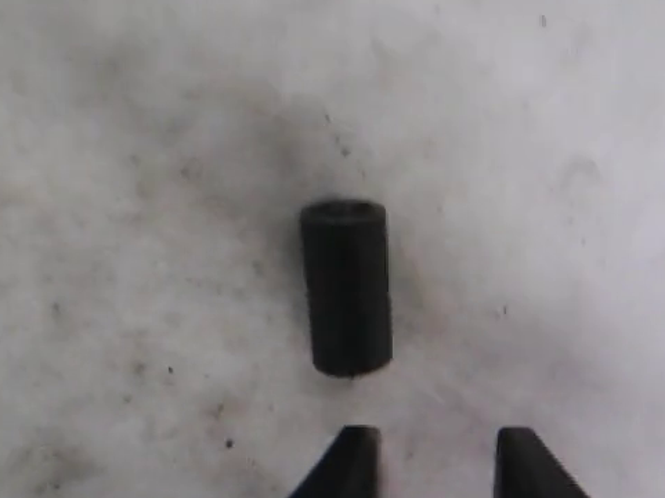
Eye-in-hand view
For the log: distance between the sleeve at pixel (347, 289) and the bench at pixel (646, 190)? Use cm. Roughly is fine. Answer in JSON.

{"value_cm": 10}

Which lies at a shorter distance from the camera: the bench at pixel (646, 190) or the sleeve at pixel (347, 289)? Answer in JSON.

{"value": "sleeve"}

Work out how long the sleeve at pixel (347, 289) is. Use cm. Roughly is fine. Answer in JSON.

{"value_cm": 4}

